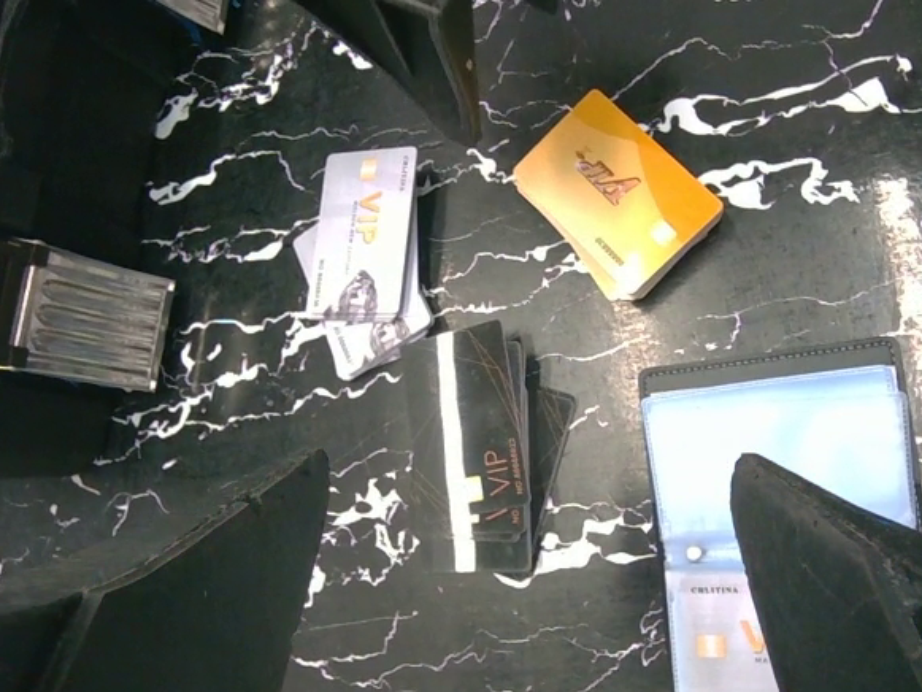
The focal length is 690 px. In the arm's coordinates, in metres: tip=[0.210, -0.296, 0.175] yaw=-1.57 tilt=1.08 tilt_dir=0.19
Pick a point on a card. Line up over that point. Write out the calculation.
Card: at (354, 284)
Going straight down, the gripper lands at: (649, 487)
Gap right in the picture ≈ -0.143 m
Gap up in the picture ≈ 0.101 m
Picture right, in the arm's axes = (cos(yaw), sin(yaw)) = (cos(-1.57), sin(-1.57)) = (0.001, -1.000)
Picture up, in the arm's axes = (-sin(yaw), cos(yaw)) = (1.000, 0.001)
Move = gap right × picture right + gap up × picture up = -0.143 × (0.001, -1.000) + 0.101 × (1.000, 0.001) = (0.101, 0.143) m
Target = tip + move = (0.210, -0.296) + (0.101, 0.143) = (0.311, -0.153) m
Length of the move = √(0.101² + 0.143²) = 0.175 m
Lined up already (within 0.02 m)? 0.175 ≥ 0.02, so no
